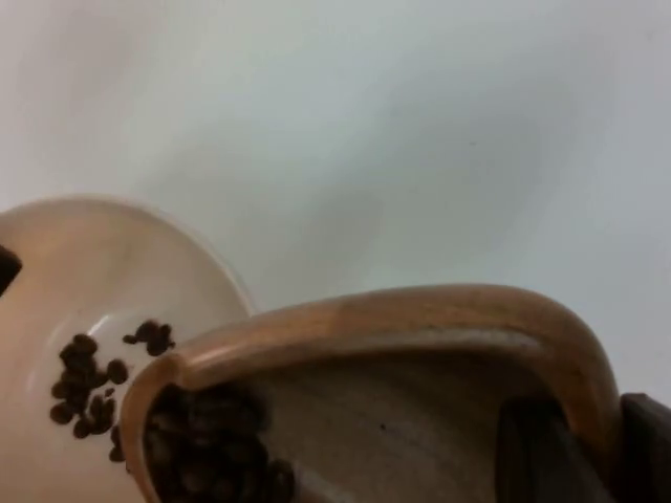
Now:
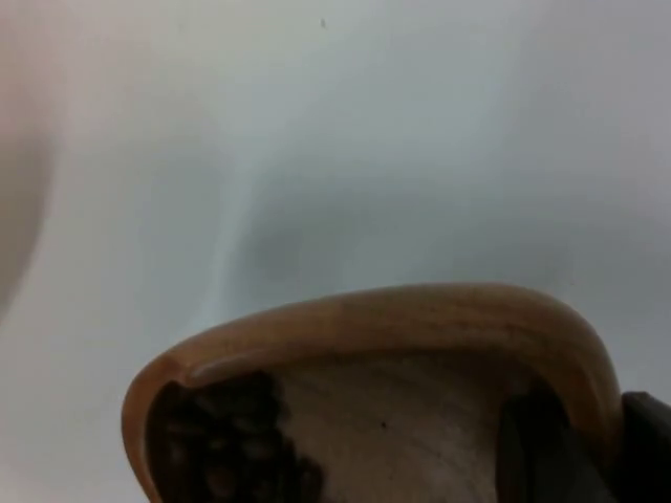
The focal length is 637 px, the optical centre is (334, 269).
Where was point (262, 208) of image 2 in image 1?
[419, 226]
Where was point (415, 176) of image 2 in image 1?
[510, 238]
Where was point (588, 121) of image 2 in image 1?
[609, 242]
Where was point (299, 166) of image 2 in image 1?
[447, 210]
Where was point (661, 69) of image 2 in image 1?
[653, 229]
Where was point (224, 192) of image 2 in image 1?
[400, 210]
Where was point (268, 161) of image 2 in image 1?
[431, 202]
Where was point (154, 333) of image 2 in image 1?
[333, 274]
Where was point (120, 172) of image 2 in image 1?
[343, 178]
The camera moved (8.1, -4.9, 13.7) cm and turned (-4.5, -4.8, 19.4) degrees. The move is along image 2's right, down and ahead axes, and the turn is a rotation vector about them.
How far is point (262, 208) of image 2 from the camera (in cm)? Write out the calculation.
In image 1: (419, 226)
Lens distortion: small
With the camera's turn undone = (419, 226) rotated by (4.5, 4.8, -19.4) degrees = (446, 140)
Parallax in x = 446 - 262 = 184 px
Pixels from centre = 446 - 334 = 112 px
Depth = (focal length · move right - pixels from centre · move ahead) / parallax = (637 · 8.1 - 112 · 13.7) / 184 = (5159.7 - 1534.4) / 184 = 3625.3 / 184 = 19.7 cm
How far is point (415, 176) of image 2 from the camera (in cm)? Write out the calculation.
In image 1: (510, 238)
Lens distortion: small
With the camera's turn undone = (510, 238) rotated by (4.5, 4.8, -19.4) degrees = (540, 119)
Parallax in x = 540 - 415 = 125 px
Pixels from centre = 540 - 334 = 206 px
Depth = (focal length · move right - pixels from centre · move ahead) / parallax = (637 · 8.1 - 206 · 13.7) / 125 = (5159.7 - 2822.2) / 125 = 2337.5 / 125 = 18.7 cm
